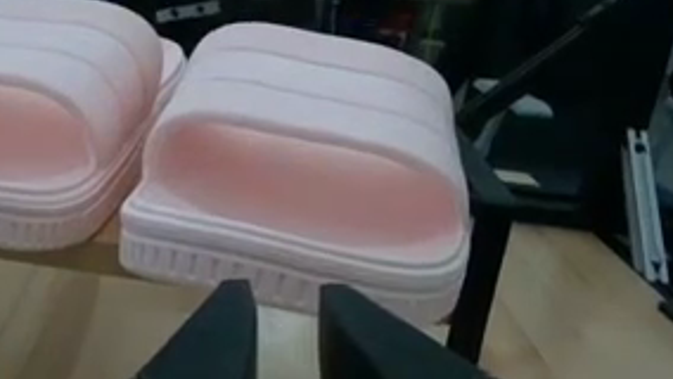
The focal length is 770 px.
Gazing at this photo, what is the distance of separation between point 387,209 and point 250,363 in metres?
0.141

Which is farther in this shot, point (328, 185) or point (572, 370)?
point (572, 370)

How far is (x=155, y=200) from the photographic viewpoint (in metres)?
0.215

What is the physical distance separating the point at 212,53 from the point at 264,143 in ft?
0.184

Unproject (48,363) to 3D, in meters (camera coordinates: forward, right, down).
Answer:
(0.413, -0.162, 0.098)

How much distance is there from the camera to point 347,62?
26.0 cm

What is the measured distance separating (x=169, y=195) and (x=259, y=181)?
0.026m

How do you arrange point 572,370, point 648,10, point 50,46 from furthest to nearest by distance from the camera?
1. point 648,10
2. point 572,370
3. point 50,46

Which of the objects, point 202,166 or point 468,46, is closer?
point 202,166

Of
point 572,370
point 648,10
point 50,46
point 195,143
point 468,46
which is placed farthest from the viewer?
point 468,46

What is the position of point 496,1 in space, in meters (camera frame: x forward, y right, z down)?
(2.347, 0.457, -0.554)

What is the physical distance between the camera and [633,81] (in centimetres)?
77.5

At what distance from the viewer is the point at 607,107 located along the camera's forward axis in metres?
0.792

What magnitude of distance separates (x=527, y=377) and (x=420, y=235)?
1.074 feet

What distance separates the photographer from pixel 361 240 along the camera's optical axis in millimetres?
219

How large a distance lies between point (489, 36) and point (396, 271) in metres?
2.229

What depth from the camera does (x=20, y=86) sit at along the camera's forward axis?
8.58 inches

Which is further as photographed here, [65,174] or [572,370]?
[572,370]

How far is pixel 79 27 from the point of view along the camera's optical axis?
0.256 meters

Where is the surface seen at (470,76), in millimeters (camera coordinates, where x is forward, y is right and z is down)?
(2402, 391, -340)

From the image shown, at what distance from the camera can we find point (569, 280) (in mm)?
689

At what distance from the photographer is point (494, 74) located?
2328 millimetres

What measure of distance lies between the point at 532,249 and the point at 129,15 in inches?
21.46
